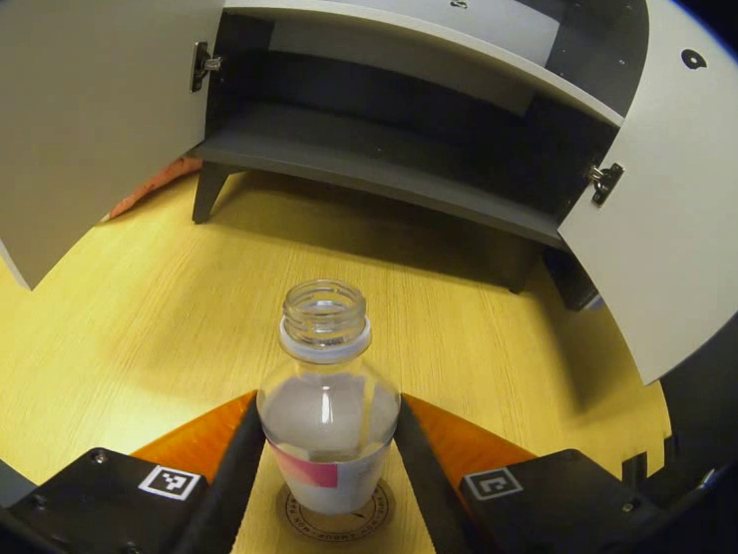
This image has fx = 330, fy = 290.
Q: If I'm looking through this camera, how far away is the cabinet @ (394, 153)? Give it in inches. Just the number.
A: 14.2
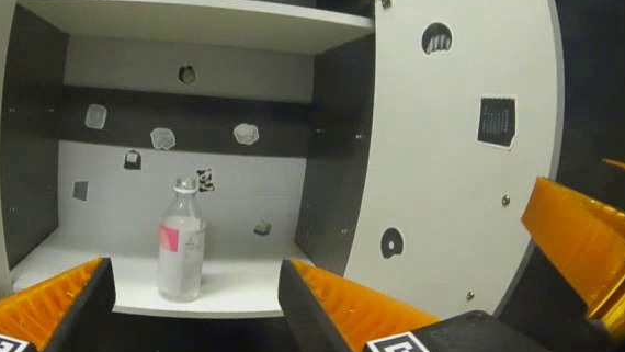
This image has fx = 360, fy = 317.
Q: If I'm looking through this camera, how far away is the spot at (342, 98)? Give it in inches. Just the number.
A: 20.8
